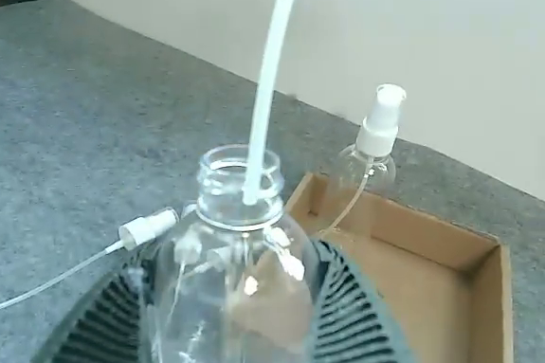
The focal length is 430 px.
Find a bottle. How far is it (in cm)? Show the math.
Location: (236, 284)
Edge pixels: (155, 269), (317, 269)
Size in the image = 317 - 155 = 162 px
Physical size ~ 3.9 cm
Depth = focal length * physical size / size in the image = 430 * 3.9 / 162 = 10.4 cm
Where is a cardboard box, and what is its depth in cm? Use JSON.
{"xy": [441, 274], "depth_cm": 32.9}
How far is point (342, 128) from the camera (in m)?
0.486
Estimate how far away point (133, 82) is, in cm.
50.9
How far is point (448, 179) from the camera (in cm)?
43.0
